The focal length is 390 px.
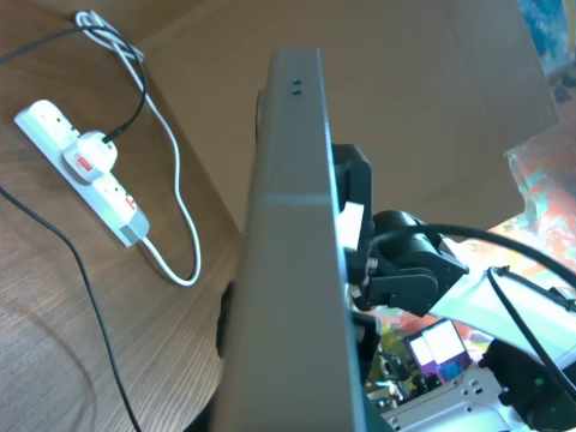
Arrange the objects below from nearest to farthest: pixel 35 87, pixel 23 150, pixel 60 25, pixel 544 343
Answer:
pixel 544 343 → pixel 23 150 → pixel 35 87 → pixel 60 25

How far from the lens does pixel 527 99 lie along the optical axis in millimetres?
856

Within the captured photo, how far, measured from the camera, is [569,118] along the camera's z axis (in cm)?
220.9

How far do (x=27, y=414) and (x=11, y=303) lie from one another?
3.67 inches

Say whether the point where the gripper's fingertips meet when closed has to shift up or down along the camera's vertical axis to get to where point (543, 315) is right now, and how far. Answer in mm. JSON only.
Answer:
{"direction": "down", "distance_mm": 57}

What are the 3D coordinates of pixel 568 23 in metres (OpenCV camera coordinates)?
(1.529, -1.051, 2.104)

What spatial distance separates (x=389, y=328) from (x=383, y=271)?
2.395m

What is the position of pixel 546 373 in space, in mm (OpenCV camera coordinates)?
(259, 159, 386)

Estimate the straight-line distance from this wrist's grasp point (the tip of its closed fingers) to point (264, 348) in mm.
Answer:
39

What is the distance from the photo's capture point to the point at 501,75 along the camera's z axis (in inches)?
33.29

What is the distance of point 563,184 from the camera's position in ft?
7.493

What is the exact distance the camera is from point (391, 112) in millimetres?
890

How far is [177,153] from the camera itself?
80.5 cm

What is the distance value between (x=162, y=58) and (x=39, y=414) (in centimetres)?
80.4

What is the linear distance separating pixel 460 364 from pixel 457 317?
242.0 cm

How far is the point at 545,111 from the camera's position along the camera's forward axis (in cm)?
86.0

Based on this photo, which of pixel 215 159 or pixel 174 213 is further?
pixel 215 159

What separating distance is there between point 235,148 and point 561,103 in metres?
2.153

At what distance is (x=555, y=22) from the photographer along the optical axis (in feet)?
6.920

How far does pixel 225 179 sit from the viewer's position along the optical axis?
37.76 inches

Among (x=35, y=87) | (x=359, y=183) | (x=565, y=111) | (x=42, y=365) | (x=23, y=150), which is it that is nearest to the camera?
(x=359, y=183)

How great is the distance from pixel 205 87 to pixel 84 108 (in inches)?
14.75

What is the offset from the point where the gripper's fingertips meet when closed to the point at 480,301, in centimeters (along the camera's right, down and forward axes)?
(16.8, 4.0, 24.0)

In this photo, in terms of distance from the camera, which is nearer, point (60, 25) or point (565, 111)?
point (60, 25)

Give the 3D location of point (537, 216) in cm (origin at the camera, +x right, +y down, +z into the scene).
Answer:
(150.5, 0.4, 233.6)

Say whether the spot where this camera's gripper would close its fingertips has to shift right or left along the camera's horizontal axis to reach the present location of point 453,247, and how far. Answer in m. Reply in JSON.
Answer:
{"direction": "right", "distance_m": 0.146}

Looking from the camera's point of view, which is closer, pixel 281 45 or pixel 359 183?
pixel 359 183
